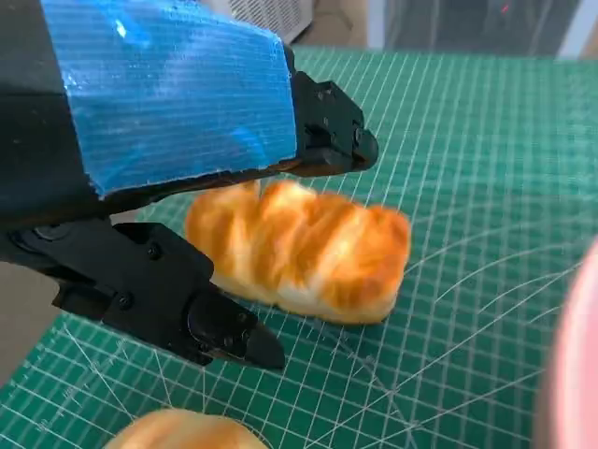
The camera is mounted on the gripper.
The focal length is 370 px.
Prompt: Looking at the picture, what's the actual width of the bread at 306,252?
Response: 5.9cm

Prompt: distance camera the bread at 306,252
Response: 15.7cm

